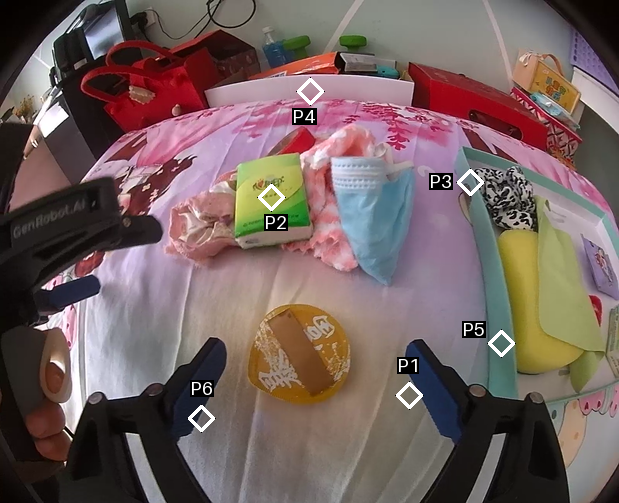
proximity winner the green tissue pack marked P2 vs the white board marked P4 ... The green tissue pack.
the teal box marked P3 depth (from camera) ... 159 millimetres.
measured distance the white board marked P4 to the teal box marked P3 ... 329 millimetres.
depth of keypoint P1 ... 107 millimetres.
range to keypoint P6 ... 105 millimetres.
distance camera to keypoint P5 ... 99 millimetres.
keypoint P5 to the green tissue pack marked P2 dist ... 163 millimetres.
